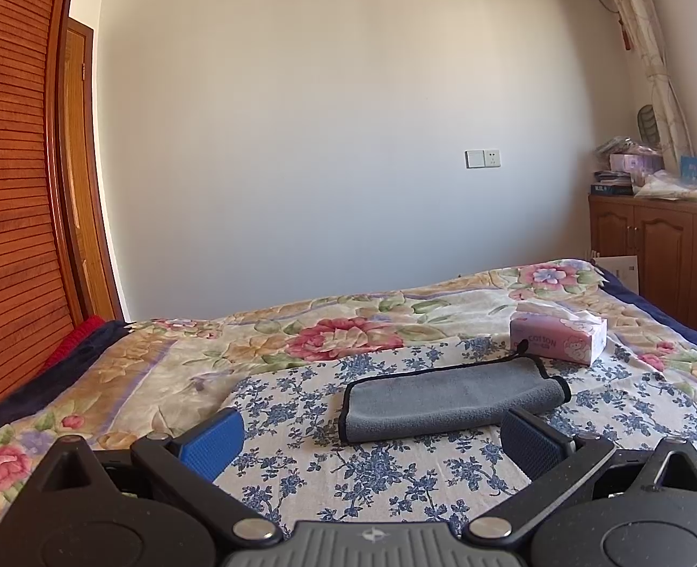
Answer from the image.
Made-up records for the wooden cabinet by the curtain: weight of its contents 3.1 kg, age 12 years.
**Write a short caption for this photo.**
Robot gripper over a bedroom bed

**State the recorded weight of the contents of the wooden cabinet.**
3.1 kg

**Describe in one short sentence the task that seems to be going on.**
A gripper seems to be folding or handling a grey towel on a bed.

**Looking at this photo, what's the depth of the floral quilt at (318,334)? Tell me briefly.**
Somewhere near 0.969 meters.

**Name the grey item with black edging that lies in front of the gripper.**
a folded towel or cloth

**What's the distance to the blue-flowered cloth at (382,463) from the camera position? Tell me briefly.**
Approximately 0.418 meters.

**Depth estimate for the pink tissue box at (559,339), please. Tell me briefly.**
The pink tissue box at (559,339) sits about 0.585 meters away.

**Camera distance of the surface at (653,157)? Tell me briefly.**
1.434 meters.

